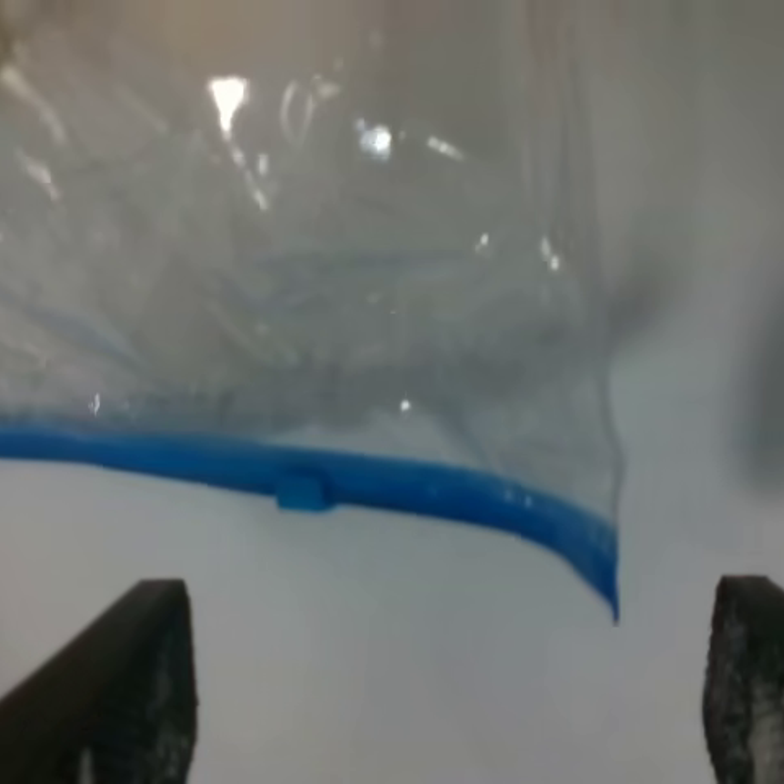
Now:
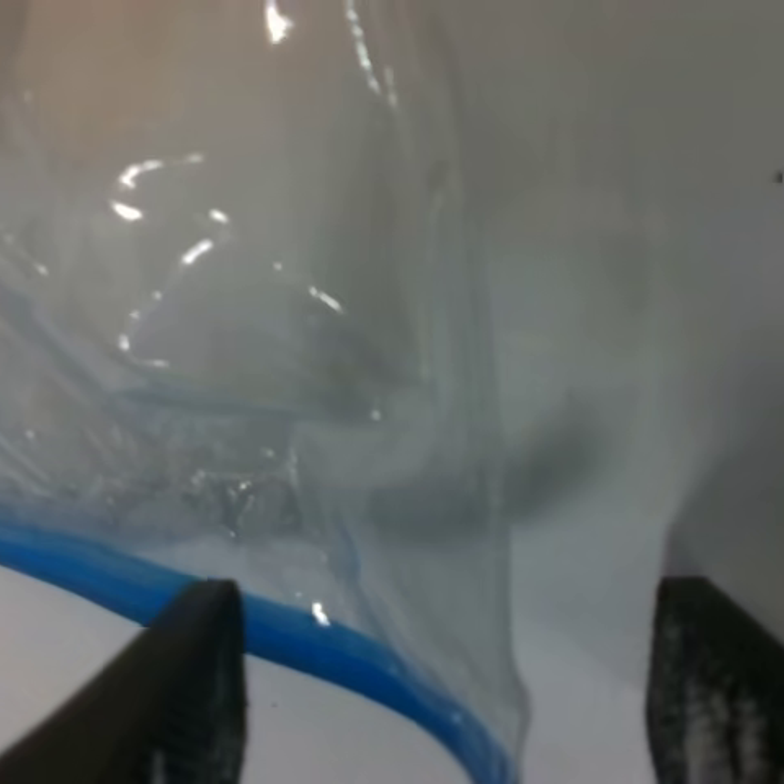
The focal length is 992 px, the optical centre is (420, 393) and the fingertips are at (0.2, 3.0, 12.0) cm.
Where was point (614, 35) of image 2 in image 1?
out of view
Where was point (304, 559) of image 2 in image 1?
[415, 418]
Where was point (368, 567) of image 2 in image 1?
[474, 409]
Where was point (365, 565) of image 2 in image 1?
[471, 408]
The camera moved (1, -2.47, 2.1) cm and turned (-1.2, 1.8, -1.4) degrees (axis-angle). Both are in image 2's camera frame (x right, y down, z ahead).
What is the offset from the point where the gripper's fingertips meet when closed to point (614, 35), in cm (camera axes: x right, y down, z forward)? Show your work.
In image 1: out of view, so can't triangulate
Depth ≈ 10.9 cm
Right of the camera = (x - centre x) * depth / focal length = (614 - 420) * 10.9 / 992 = 2.1 cm
Down from the camera = (y - centre y) * depth / focal length = (35 - 393) * 10.9 / 992 = -3.9 cm
From the fingertips = (right, down, depth) - fingertips = (2.1, -3.9, 10.9) - (0.2, 3.0, 12.0) = (1.9, -6.9, -1.1) cm
Between the fingers? no
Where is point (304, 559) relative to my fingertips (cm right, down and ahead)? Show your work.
In image 1: (415, 418)
Lens distortion: small
Without the rotation = (415, 418) rotated by (1.2, -1.8, 1.4) degrees = (383, 397)
Parallax in y = 397 - 559 = -162 px
Pixels from centre = 397 - 393 = 4 px
Depth = (focal length * move down - pixels from centre * move ahead) / parallax = (992 * (-2.47) - 4 * 2.1) / (-162) = (-2450.24 - 8.4) / (-162) = -2458.64 / (-162) = 15.2 cm
Right of the camera = (x - centre x) * depth / focal length = (304 - 420) * 15.2 / 992 = -1.8 cm
Down from the camera = (y - centre y) * depth / focal length = (559 - 393) * 15.2 / 992 = 2.5 cm
From the fingertips = (right, down, depth) - fingertips = (-1.8, 2.5, 15.2) - (0.2, 3.0, 12.0) = (-2.0, -0.5, 3.2) cm
Between the fingers? no
